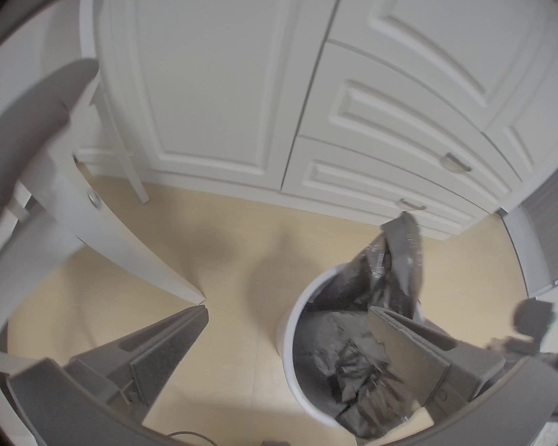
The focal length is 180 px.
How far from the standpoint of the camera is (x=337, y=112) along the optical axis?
28.1cm

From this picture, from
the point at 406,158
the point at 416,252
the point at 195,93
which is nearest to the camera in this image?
the point at 416,252

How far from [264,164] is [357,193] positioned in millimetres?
267

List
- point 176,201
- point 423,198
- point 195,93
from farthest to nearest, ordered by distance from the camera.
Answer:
point 176,201, point 423,198, point 195,93

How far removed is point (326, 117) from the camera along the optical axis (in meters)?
0.293

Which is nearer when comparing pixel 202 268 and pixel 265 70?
pixel 265 70

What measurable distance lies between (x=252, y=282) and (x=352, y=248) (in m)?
0.328

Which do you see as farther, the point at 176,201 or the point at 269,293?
the point at 176,201

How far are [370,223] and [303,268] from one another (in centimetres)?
31.4

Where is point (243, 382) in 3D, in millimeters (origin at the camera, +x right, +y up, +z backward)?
(-81, -351, -298)

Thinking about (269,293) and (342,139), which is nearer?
(342,139)

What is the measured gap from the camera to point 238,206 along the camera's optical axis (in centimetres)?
53.9

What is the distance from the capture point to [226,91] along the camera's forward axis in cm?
26.8

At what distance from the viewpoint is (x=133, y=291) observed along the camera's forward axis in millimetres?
354

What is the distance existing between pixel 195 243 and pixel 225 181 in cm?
19.4

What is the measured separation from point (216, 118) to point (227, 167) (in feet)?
0.441

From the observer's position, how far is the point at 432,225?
525mm

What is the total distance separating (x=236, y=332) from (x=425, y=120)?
60.8 cm

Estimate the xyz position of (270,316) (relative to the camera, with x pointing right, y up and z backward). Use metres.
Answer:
(-0.021, -0.226, -0.394)

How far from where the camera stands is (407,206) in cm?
46.3

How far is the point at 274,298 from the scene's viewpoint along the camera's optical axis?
41.9 centimetres

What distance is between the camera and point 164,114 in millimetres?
308

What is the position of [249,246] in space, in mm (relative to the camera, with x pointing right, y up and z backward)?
(-83, -66, -480)
